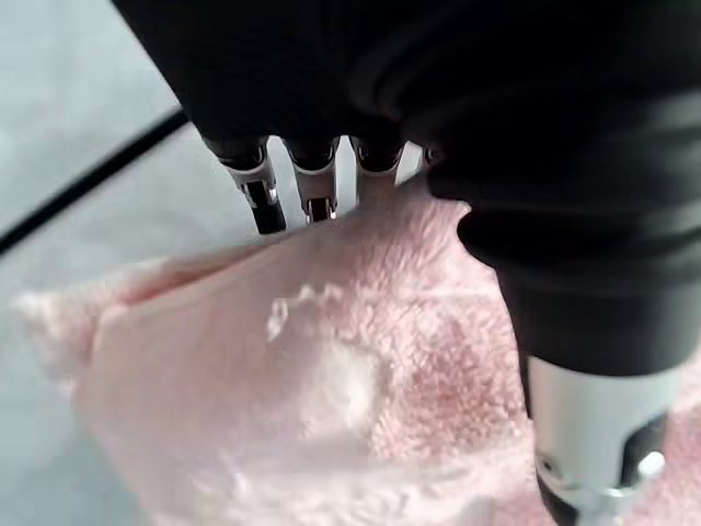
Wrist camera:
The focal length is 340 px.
Report the point-to-point distance between the surface at x=68, y=340 and the surface at x=116, y=214. Give it in meters. Tell me briefly.
roughly 0.069m

Less than 0.07m from the camera: is that where the surface at x=210, y=403 is?
no

I want to know how far the surface at x=116, y=214 is from the camera. Give it in meters. Tell me briefly.
Estimated at 0.160m.

If I'm looking through this camera, how far away is the surface at x=182, y=204? Give it in meters. Tell me briefly.
Maybe 0.159m.

Give the depth of the surface at x=246, y=464 relative to the camera. Give it in meters. Tell me briefly.
Estimated at 0.160m.

In this picture, how far from the camera is the surface at x=221, y=427? Give it in meters. Tell me briefly.
Maybe 0.160m.

Need depth of the surface at x=105, y=209 from the camera. Give it in meters. Answer in a sentence.
The depth is 0.160m.

